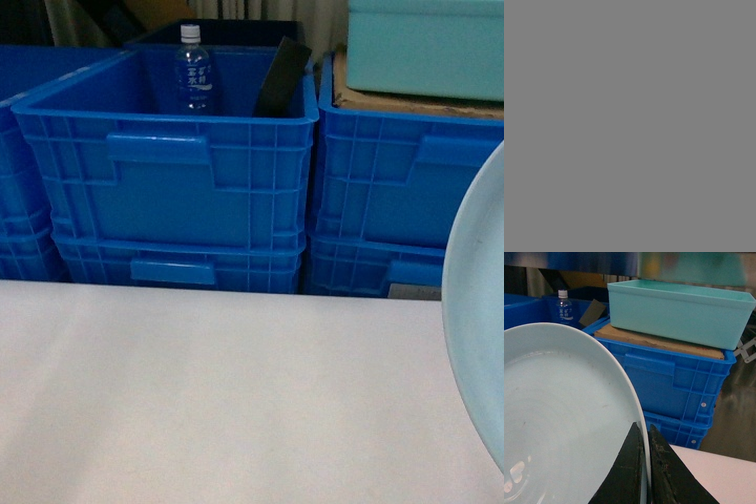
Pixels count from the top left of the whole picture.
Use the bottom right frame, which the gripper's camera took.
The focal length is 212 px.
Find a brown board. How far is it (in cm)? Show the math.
Pixel: (657, 342)
Edge pixels: (598, 329), (722, 354)
Apparent size = √((722 - 598)² + (354 - 329)²) = 126 px
Physical size ≈ 28.4 cm
Distance = focal length × physical size / apparent size = 212 × 28.4 / 126 = 47.8 cm
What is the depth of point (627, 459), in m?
0.074
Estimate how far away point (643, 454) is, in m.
0.088
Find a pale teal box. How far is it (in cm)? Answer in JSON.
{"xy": [680, 310], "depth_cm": 44.9}
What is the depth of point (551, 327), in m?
0.128
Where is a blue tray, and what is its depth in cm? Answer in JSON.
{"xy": [662, 380], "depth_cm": 45.2}
